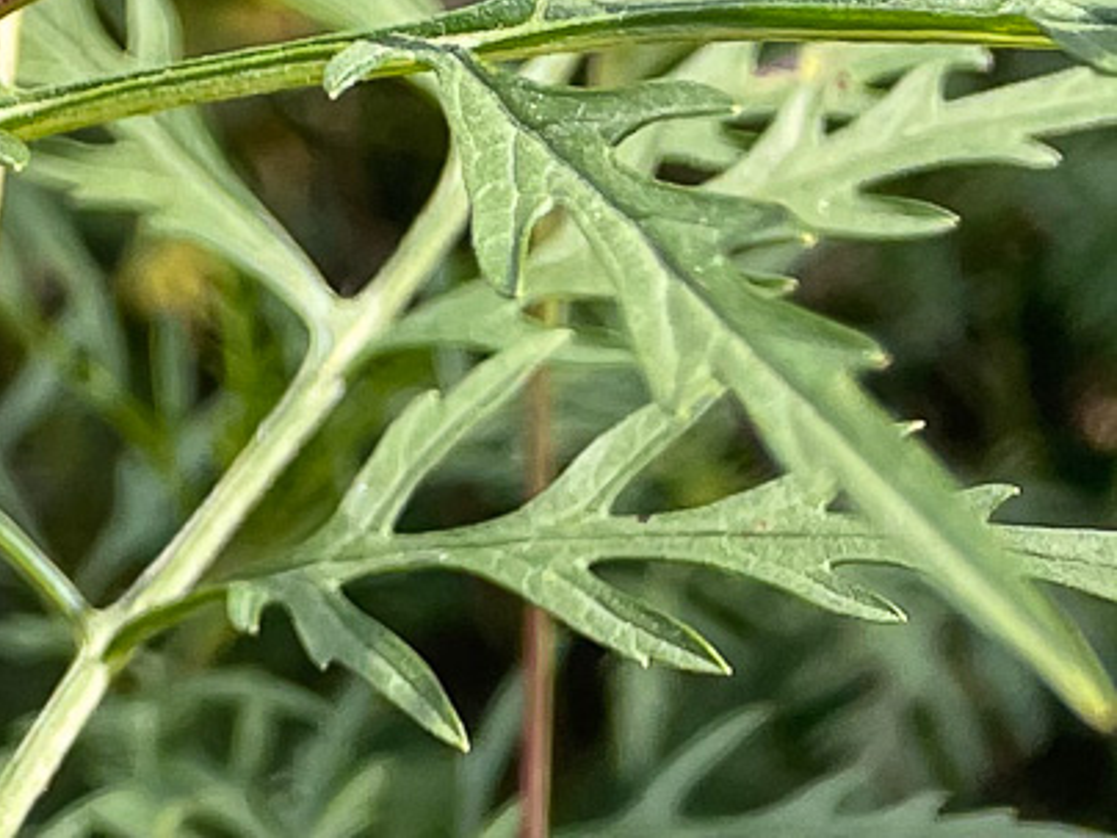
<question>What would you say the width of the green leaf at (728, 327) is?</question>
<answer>About 0.7 in.</answer>
